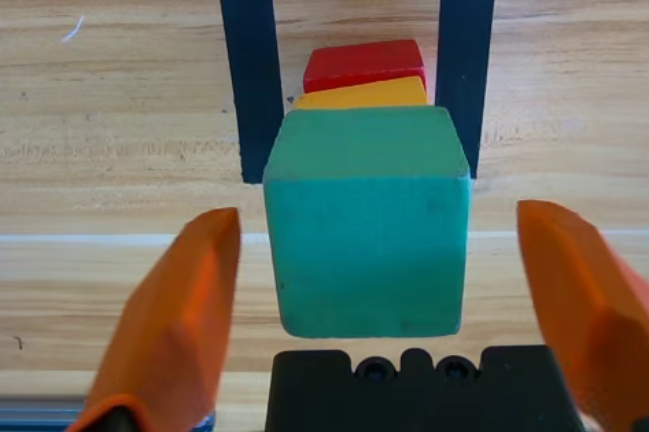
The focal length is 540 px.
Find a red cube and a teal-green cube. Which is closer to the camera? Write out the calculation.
Red cube: pixel (376, 61), depth: about 18.3 cm
Teal-green cube: pixel (367, 184), depth: about 10.2 cm
Comparison: 10.2 < 18.3
Closer: teal-green cube
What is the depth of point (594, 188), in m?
0.235
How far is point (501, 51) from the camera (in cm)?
20.7
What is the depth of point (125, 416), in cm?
8.2
